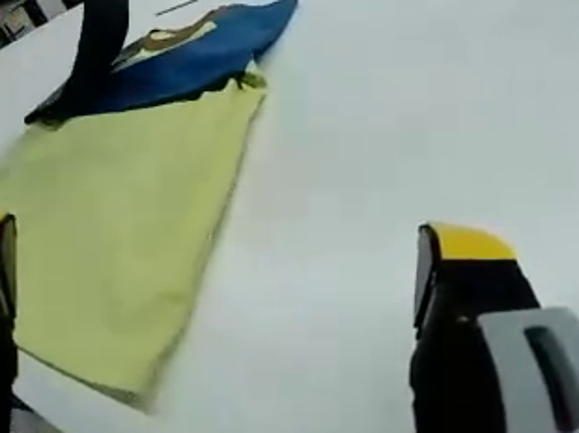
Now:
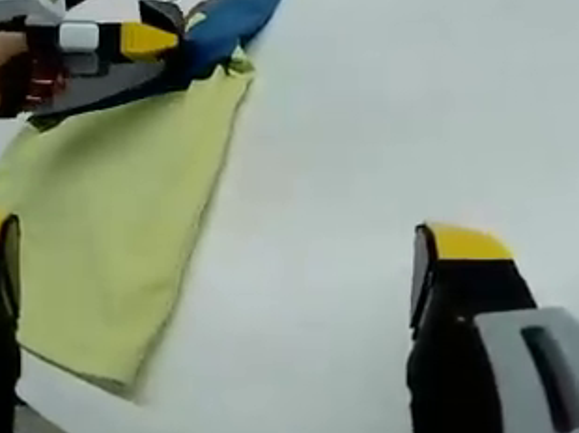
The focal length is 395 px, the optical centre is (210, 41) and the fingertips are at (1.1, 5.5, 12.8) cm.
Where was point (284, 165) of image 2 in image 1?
[298, 181]
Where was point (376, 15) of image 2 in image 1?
[389, 35]
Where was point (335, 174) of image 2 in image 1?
[347, 192]
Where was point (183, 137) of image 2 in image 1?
[195, 148]
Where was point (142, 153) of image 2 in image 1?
[152, 161]
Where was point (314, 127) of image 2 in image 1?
[328, 145]
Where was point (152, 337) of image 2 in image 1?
[166, 348]
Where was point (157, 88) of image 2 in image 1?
[167, 96]
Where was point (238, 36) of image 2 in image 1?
[250, 50]
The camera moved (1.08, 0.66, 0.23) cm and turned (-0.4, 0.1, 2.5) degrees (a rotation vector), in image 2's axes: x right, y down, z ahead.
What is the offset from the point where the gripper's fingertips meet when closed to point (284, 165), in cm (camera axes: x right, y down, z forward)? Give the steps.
Same point in image 1: (298, 181)
Lens distortion: too large to triangulate
Depth by eye ≈ 19.8 cm
Right of the camera ≈ 3.9 cm
Down from the camera ≈ 6.5 cm
Offset = (right, down, depth) − fingertips = (3.9, 6.5, 19.8) − (1.1, 5.5, 12.8) = (2.8, 1.0, 7.0) cm
Between the fingers? no
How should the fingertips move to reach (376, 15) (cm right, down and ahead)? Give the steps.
Same point in image 1: (389, 35)
Lens distortion: too large to triangulate
Depth by eye ≈ 27.2 cm
Right of the camera ≈ 12.2 cm
Down from the camera ≈ -1.9 cm
Offset = (right, down, depth) − fingertips = (12.2, -1.9, 27.2) − (1.1, 5.5, 12.8) = (11.1, -7.4, 14.4) cm
Between the fingers? no
